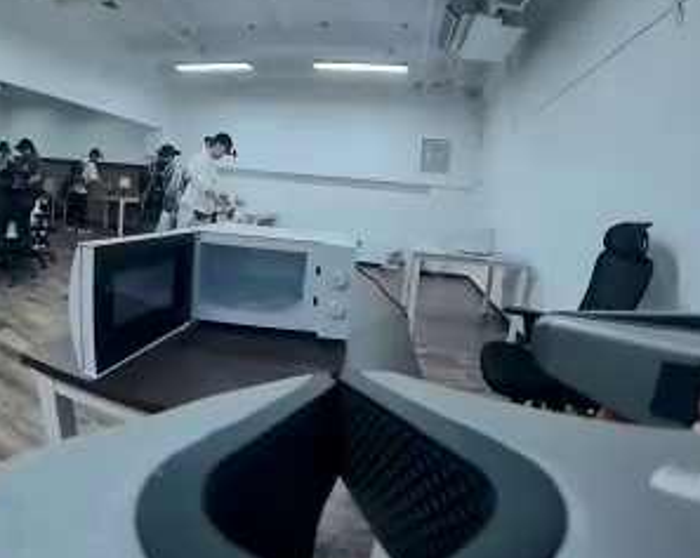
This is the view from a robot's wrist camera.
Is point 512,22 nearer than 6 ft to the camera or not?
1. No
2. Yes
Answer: 1
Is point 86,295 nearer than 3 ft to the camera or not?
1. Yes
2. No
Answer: 1
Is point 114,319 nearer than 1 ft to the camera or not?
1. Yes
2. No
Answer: 2
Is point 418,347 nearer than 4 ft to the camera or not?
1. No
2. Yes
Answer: 1
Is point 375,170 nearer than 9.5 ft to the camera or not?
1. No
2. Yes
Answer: 1
